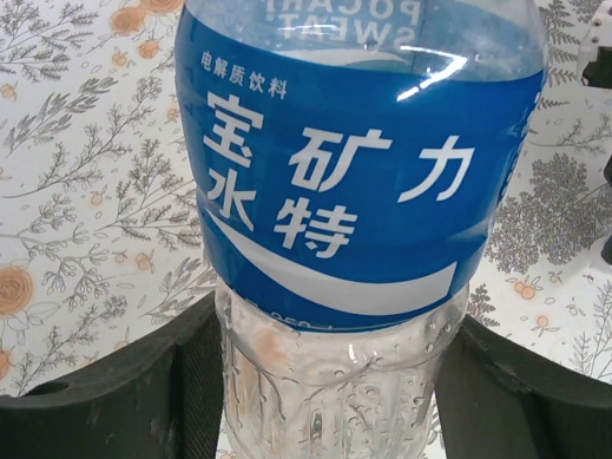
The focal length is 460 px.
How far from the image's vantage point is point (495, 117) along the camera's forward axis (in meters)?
0.07

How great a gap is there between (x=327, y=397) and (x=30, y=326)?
0.34m

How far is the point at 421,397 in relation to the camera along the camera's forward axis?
110 mm

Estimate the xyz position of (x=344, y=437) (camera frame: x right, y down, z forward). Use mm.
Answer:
(9, 48, 106)

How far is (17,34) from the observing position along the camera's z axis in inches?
17.04

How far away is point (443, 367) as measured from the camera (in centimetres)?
11.9

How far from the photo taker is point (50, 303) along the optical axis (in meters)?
0.36

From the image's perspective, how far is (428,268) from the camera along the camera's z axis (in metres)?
0.08

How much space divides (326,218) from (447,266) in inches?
1.10

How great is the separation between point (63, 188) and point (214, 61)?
0.38 metres

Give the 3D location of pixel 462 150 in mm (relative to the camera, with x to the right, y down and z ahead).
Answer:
(22, -11, 64)

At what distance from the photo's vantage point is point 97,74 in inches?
16.47

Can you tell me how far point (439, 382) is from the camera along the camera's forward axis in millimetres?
123

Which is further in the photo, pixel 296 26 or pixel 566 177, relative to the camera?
pixel 566 177

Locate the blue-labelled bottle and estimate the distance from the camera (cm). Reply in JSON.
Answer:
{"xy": [359, 196], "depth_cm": 6.4}

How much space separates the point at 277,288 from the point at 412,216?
2.5 centimetres

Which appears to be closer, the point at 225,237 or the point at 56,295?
the point at 225,237

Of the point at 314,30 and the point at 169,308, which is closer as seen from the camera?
the point at 314,30
